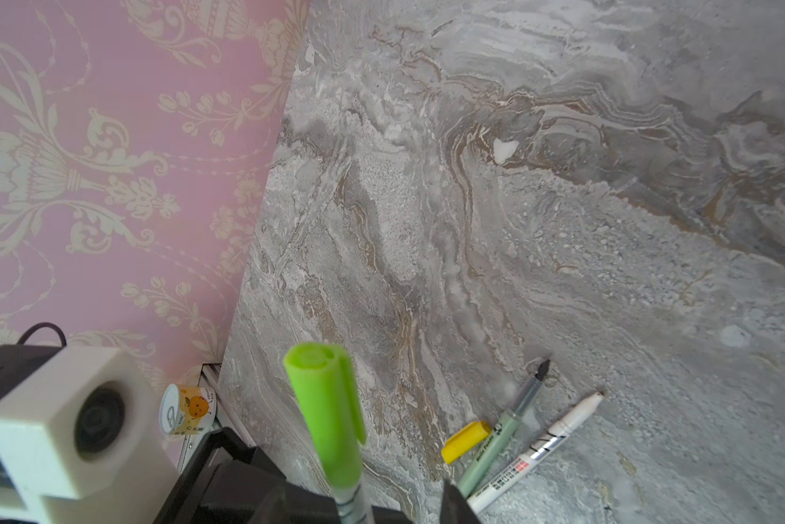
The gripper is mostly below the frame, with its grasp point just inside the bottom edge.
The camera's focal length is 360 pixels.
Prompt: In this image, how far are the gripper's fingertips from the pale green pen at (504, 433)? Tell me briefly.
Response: I estimate 18.1 centimetres.

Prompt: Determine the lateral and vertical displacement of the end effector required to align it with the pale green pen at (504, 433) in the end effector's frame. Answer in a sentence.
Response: It's 10.0 centimetres right and 9.6 centimetres down in the gripper's frame.

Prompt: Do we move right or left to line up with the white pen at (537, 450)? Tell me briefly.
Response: Looks like right.

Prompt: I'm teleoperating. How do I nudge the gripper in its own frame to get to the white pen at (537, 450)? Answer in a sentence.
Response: It's 11.4 centimetres right, 9.4 centimetres down and 10.1 centimetres forward in the gripper's frame.

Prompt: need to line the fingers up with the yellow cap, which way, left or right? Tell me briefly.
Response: Should be right.

